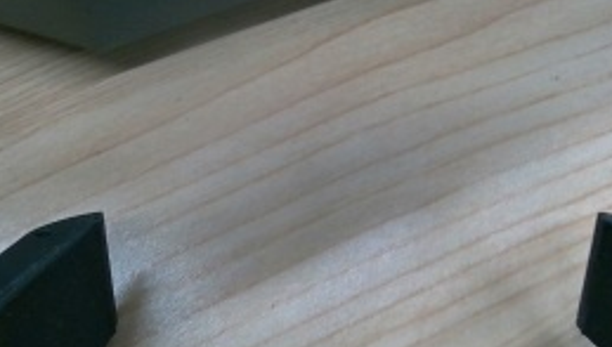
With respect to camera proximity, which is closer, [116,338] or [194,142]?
[116,338]

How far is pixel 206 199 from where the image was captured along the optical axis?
0.148m

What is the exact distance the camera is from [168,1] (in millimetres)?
153

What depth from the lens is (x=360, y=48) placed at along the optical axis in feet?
0.601

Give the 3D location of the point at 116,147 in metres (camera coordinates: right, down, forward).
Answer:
(-0.057, -0.008, 0.154)

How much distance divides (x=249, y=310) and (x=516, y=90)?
0.117 m

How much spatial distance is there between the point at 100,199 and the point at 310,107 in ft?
0.231

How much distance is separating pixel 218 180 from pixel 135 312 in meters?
0.044

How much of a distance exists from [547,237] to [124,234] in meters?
0.121

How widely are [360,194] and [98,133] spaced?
0.082 meters

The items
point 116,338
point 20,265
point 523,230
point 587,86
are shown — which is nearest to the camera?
point 20,265

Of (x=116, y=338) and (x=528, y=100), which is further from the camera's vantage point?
(x=528, y=100)

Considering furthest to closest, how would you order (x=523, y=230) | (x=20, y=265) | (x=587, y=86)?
(x=587, y=86), (x=523, y=230), (x=20, y=265)

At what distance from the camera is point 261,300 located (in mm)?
133

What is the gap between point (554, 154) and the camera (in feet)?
0.544

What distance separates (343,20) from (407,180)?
0.226ft

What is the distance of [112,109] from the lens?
0.161 m

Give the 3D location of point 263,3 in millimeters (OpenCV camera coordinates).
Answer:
(-16, -62, 191)

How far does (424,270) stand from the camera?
0.141 metres

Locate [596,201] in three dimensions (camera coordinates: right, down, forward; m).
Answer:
(0.089, 0.009, 0.158)

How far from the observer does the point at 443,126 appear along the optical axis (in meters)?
0.168

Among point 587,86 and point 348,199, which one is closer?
point 348,199

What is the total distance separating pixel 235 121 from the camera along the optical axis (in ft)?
0.533
